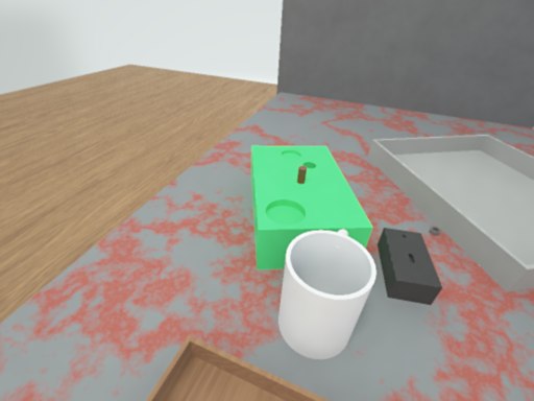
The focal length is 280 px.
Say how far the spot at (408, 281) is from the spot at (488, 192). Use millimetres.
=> 316 mm
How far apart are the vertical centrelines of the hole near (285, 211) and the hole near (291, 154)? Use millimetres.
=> 142 mm
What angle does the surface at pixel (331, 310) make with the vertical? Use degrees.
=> 0°
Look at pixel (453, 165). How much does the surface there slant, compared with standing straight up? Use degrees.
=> 90°
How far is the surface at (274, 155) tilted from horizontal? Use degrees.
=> 0°
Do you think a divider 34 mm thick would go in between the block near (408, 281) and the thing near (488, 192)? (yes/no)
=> yes
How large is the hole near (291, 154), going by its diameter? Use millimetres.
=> 30 mm
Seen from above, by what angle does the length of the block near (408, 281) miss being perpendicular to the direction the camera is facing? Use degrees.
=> 80°
